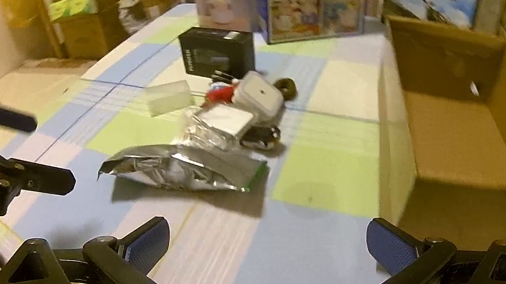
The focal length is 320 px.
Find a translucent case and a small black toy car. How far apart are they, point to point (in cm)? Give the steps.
Translucent case: pixel (168, 97), depth: about 47.8 cm
Small black toy car: pixel (262, 137), depth: about 38.9 cm
Offset across the image: about 16.1 cm
Depth offset = 47.8 - 38.9 = 8.9 cm
Straight-line distance = sqrt(offset across the image^2 + depth offset^2) = sqrt(16.1^2 + 8.9^2) = 18.4 cm
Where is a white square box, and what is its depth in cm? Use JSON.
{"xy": [226, 118], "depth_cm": 39.5}
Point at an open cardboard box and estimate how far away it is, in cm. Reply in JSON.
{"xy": [480, 123], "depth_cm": 42.4}
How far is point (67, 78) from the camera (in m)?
1.164
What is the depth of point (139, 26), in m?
1.240
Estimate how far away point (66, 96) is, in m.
0.544
